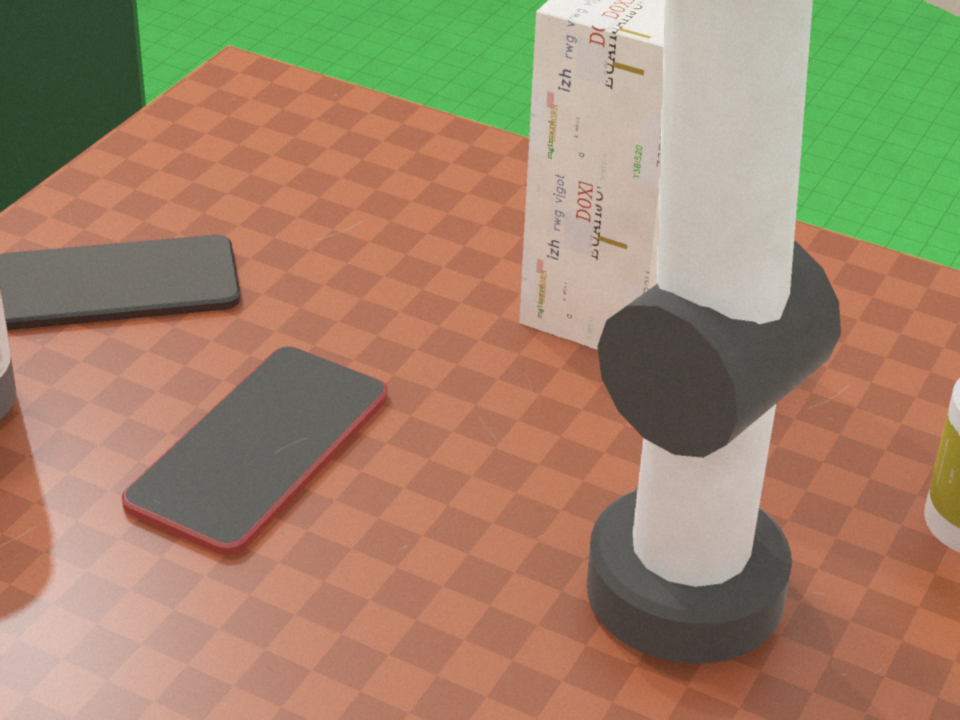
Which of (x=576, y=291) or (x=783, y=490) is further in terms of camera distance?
(x=576, y=291)

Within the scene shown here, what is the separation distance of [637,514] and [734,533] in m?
0.048

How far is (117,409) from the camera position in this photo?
40.34 inches

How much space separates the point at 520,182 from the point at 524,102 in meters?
1.922

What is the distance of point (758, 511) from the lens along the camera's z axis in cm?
92.5

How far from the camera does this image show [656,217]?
100.8cm

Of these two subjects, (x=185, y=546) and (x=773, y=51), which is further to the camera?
(x=185, y=546)

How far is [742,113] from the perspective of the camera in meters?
0.732

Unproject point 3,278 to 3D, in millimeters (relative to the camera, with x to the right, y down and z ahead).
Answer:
(-279, -48, 1102)

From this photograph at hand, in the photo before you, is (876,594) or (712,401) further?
(876,594)

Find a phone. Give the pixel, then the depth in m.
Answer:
[255, 450], 0.989 m

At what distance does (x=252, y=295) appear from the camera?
111.0 cm

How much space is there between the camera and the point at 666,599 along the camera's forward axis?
87.6 cm

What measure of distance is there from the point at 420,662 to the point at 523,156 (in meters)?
0.451

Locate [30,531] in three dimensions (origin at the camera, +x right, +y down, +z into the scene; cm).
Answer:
(-22.6, 8.6, 94.8)

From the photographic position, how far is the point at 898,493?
991 millimetres

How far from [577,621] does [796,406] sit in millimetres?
211

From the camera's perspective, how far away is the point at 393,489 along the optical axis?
0.981 m
